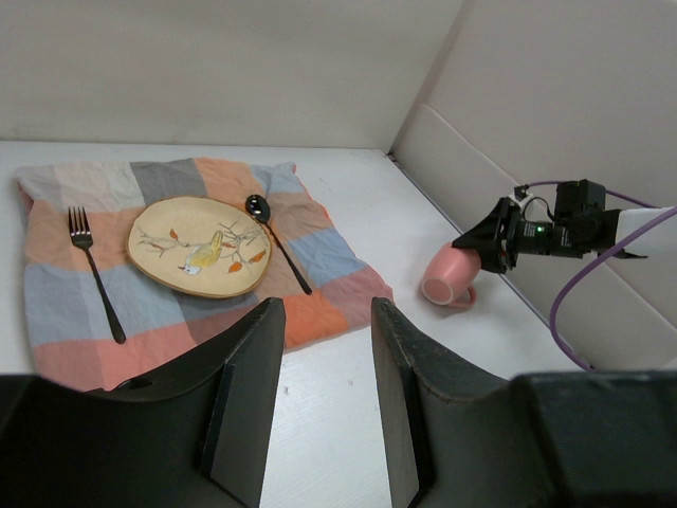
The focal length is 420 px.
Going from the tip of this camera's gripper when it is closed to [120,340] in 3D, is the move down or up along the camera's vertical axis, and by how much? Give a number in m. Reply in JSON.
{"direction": "down", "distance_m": 0.073}

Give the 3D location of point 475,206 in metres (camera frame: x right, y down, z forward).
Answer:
(0.311, -0.124, 0.960)

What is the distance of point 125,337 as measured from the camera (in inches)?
18.19

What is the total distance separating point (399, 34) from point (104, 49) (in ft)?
1.821

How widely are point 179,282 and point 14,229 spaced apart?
213mm

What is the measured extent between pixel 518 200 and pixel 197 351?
73.4cm

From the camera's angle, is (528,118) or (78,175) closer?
(78,175)

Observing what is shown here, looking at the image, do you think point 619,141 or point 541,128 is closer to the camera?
point 619,141

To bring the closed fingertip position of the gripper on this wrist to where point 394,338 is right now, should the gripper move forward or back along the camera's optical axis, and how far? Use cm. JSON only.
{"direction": "back", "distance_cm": 4.9}

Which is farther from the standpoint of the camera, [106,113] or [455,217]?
[455,217]

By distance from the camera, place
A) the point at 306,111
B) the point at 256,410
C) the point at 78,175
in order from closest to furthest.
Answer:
the point at 256,410 < the point at 78,175 < the point at 306,111

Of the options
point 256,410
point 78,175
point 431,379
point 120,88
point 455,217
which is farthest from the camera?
point 455,217

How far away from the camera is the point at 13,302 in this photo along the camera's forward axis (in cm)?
45.0

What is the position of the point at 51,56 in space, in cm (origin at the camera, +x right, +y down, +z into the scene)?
(-40.1, -28.1, 56.6)

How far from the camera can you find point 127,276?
513 mm

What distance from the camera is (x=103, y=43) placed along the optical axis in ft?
1.924

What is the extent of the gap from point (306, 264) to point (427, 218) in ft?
1.256

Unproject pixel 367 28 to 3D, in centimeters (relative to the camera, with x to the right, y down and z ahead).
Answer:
(5.1, -45.2, 80.0)

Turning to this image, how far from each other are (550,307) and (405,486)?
888 mm

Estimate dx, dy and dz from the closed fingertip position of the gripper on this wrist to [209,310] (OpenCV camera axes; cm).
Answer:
(-16.2, 4.8, 37.7)

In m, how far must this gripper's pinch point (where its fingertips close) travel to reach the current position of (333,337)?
0.444

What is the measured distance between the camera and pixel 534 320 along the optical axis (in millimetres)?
807

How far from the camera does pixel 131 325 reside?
0.474 meters

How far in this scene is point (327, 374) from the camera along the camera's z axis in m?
0.537

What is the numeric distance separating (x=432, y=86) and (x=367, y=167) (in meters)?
0.259

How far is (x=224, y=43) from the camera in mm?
678

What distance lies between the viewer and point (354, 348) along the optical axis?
1.918ft
